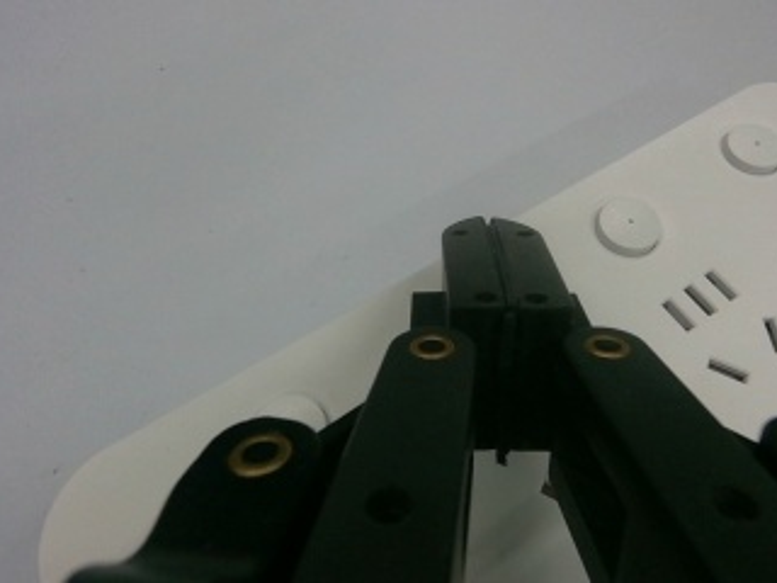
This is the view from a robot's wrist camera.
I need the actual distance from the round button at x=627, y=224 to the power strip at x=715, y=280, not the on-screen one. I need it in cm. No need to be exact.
2

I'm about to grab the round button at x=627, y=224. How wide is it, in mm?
14

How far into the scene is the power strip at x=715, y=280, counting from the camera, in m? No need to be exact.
0.12

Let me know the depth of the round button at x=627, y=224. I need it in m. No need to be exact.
0.12

